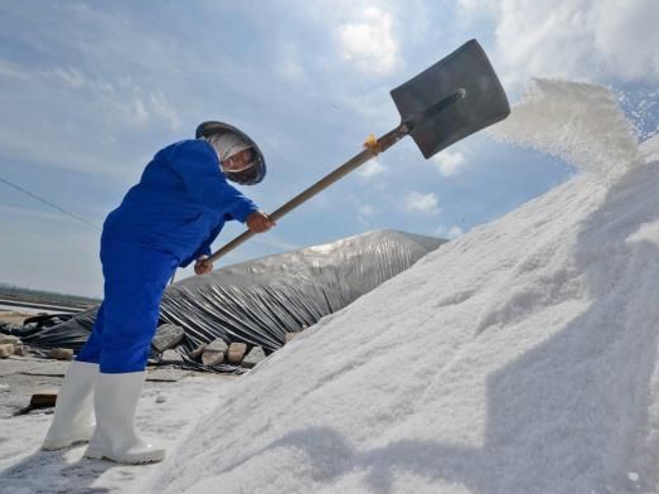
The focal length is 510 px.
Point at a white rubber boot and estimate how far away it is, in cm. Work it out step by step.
Pixel: (73, 407)
Endpoints: (61, 448), (87, 363)
Size in the image = √((87 - 61)² + (448 - 363)²) = 89 px
Actual size ≈ 38.0 cm
Distance = focal length · actual size / size in the image = 510 · 38.0 / 89 = 217.8 cm
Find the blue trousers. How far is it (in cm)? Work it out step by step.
Pixel: (127, 305)
Endpoints: (111, 372), (143, 246)
Size in the image = √((143 - 111)² + (372 - 246)²) = 130 px
Actual size ≈ 52.9 cm
Distance = focal length · actual size / size in the image = 510 · 52.9 / 130 = 207.5 cm
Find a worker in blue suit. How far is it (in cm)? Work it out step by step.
Pixel: (144, 276)
Endpoints: (63, 448), (222, 122)
Size in the image = √((222 - 63)² + (448 - 122)²) = 363 px
Actual size ≈ 152.4 cm
Distance = focal length · actual size / size in the image = 510 · 152.4 / 363 = 214.1 cm
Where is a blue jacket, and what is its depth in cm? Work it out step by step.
Pixel: (179, 203)
Endpoints: (102, 237), (226, 179)
Size in the image = √((226 - 102)² + (237 - 179)²) = 137 px
Actual size ≈ 58.4 cm
Distance = focal length · actual size / size in the image = 510 · 58.4 / 137 = 217.4 cm
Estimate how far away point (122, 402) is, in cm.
200.5
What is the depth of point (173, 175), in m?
2.231
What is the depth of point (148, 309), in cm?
207.1
